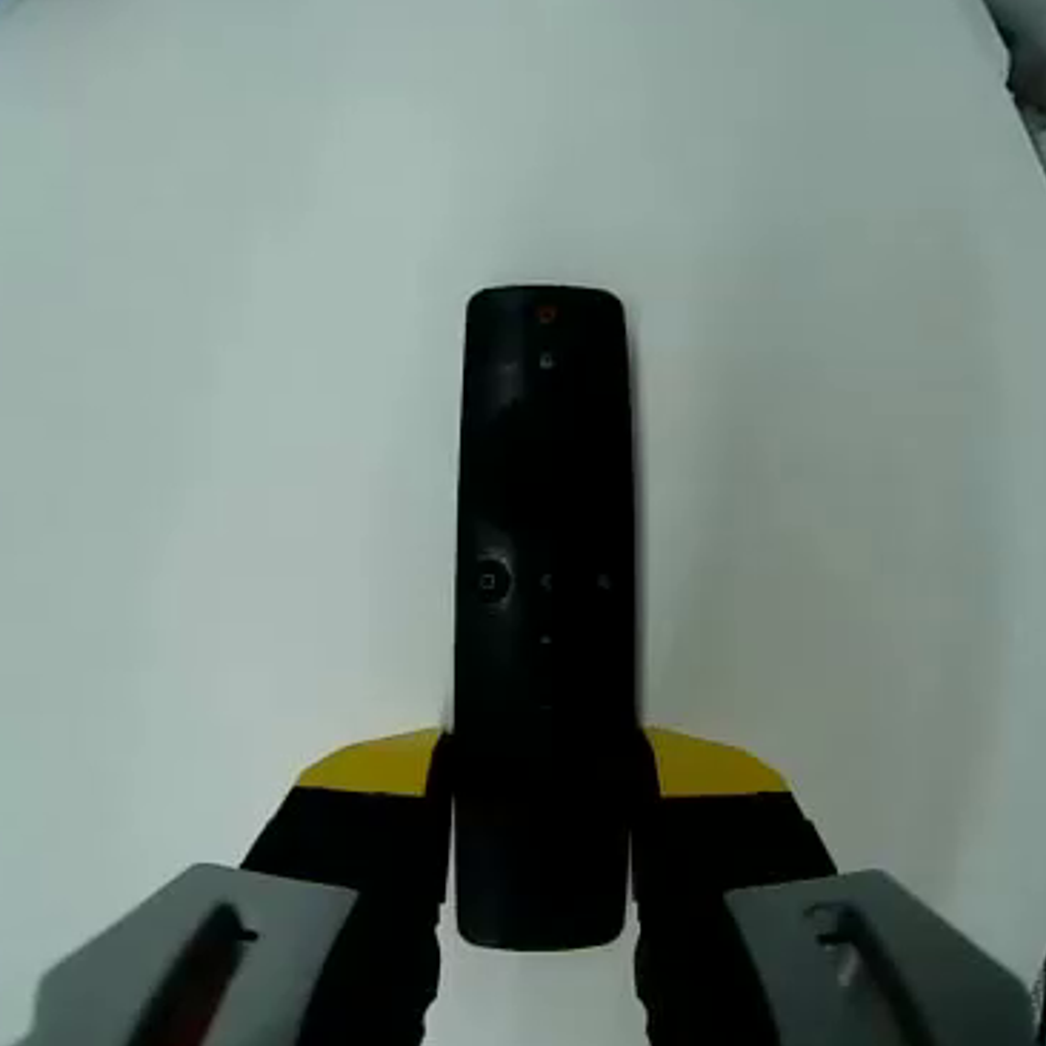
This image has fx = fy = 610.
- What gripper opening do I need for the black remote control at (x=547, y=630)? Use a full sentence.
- From the image, the width of the black remote control at (x=547, y=630) is estimated at 4 cm.
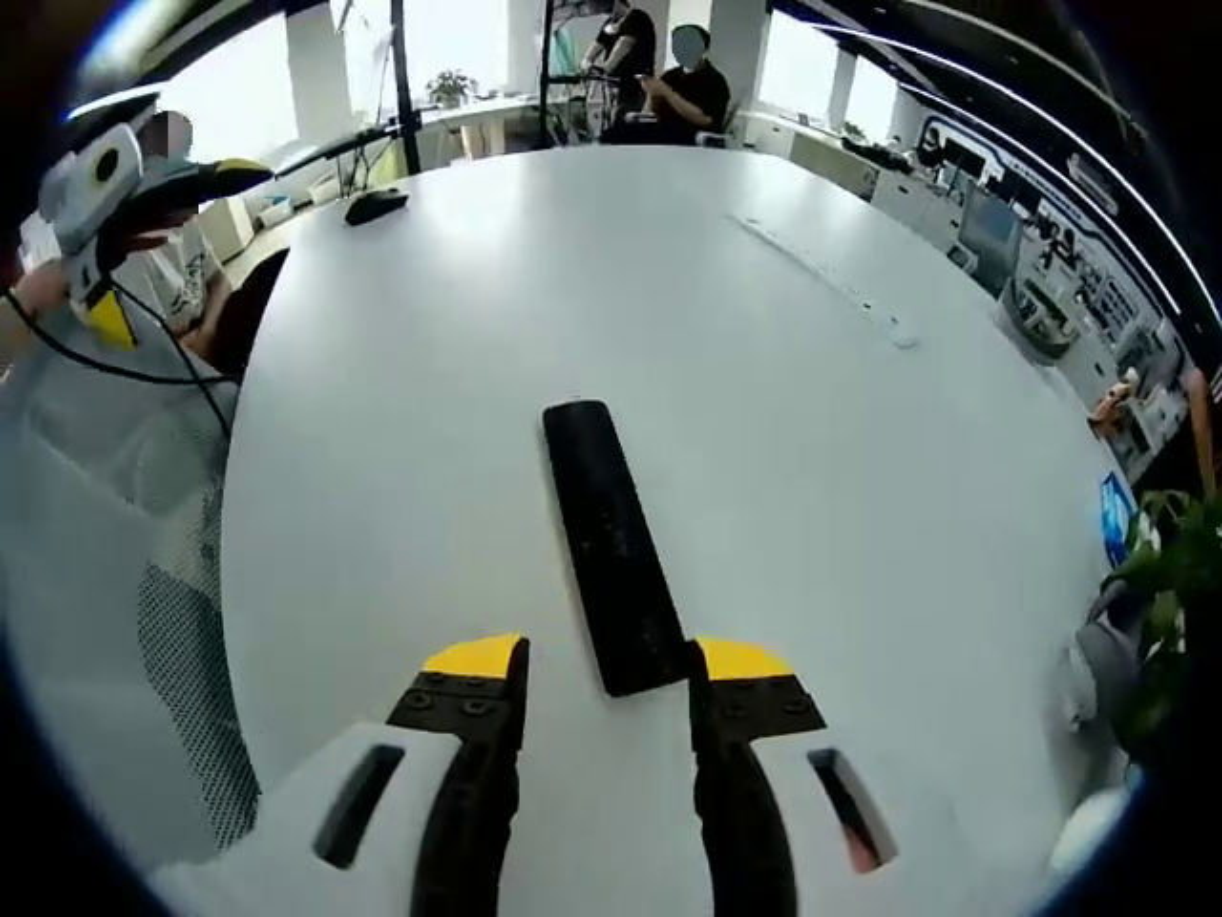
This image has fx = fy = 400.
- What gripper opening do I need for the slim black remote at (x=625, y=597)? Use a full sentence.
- From the image, the width of the slim black remote at (x=625, y=597) is estimated at 4 cm.
